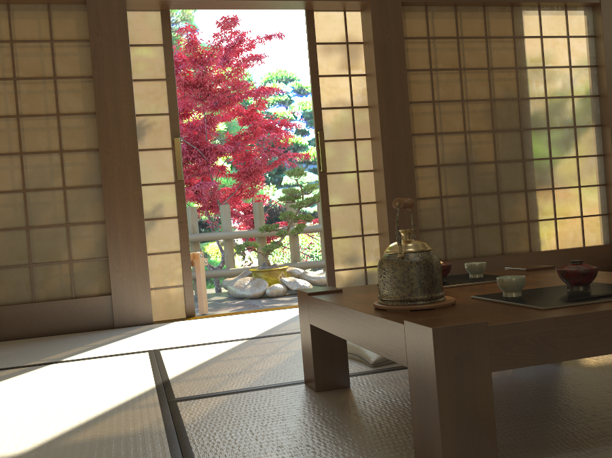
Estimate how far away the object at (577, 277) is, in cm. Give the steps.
Endpoints: (556, 270), (598, 270)
Physical size ≈ 11.2 cm
Apparent size = 598 - 556 = 42 px
Focal length ≈ 600 px
Distance = focal length · physical size / apparent size = 600 · 11.2 / 42 = 160.0 cm
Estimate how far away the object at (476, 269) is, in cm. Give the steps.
Endpoints: (464, 266), (486, 266)
Physical size ≈ 7.7 cm
Apparent size = 486 - 464 = 22 px
Distance = focal length · physical size / apparent size = 600 · 7.7 / 22 = 210.0 cm
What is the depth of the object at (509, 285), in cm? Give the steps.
Endpoints: (496, 281), (525, 281)
Physical size ≈ 7.9 cm
Apparent size = 525 - 496 = 29 px
Distance = focal length · physical size / apparent size = 600 · 7.9 / 29 = 163.4 cm
